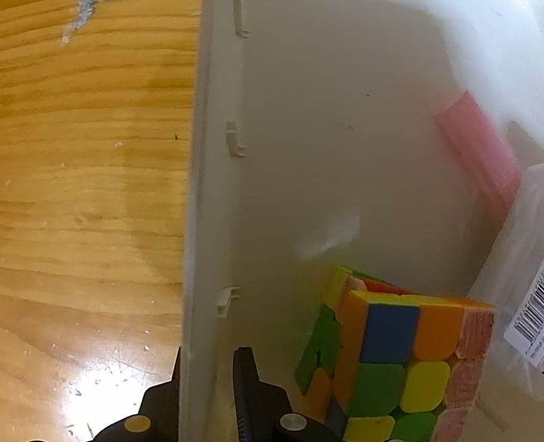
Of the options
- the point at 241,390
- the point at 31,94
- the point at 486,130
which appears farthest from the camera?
the point at 486,130

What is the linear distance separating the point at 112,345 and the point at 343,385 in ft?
0.35

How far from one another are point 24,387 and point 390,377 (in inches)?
6.98

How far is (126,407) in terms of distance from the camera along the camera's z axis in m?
0.14

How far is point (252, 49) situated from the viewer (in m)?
0.14

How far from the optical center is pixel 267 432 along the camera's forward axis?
74mm

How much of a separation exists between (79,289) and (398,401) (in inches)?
5.51

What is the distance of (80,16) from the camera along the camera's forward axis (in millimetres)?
137

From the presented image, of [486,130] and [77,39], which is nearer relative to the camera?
[77,39]

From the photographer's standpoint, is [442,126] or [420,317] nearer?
[420,317]

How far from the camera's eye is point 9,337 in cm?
12.8

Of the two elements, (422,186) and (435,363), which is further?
(422,186)

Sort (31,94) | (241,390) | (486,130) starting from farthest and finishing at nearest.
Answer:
(486,130)
(31,94)
(241,390)

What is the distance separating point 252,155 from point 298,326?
7.6 cm

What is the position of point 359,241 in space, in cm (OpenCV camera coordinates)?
(3.9, 0.8, 14.6)

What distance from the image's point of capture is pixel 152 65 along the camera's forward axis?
141 mm

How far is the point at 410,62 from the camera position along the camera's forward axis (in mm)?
152

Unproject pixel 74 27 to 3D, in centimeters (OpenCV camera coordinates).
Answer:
(-9.7, -11.0, 13.6)

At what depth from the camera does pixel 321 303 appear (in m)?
0.14

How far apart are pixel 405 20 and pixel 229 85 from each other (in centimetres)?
11.0

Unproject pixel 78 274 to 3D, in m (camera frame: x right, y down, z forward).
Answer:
(-0.088, 0.023, 0.135)

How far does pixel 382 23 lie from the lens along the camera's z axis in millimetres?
150

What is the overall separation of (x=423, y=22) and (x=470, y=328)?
160 millimetres
